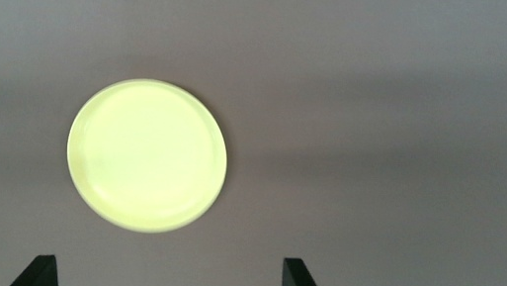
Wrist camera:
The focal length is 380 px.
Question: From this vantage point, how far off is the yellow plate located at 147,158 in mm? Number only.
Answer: 452

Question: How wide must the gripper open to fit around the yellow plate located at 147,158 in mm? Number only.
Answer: 183

